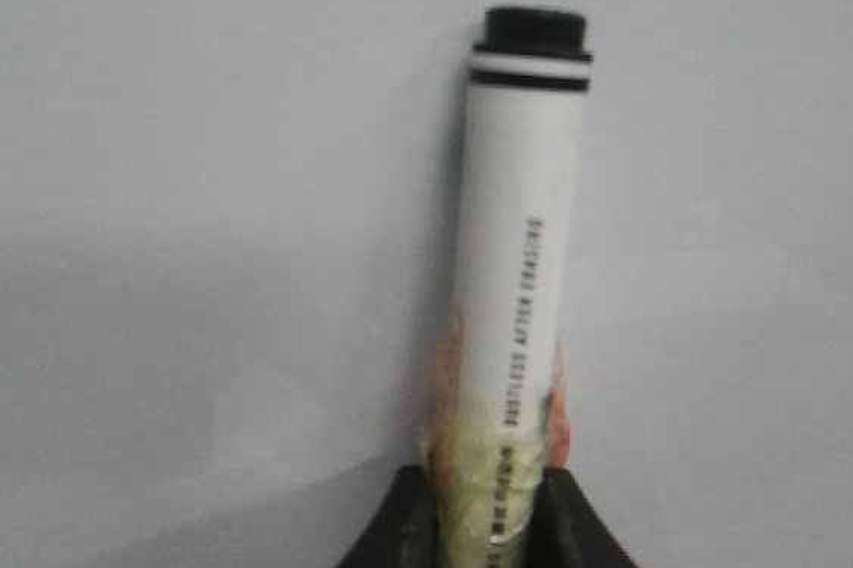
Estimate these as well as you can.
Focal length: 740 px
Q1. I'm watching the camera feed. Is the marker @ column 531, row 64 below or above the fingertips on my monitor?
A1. above

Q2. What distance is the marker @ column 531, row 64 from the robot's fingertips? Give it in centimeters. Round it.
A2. 7 cm

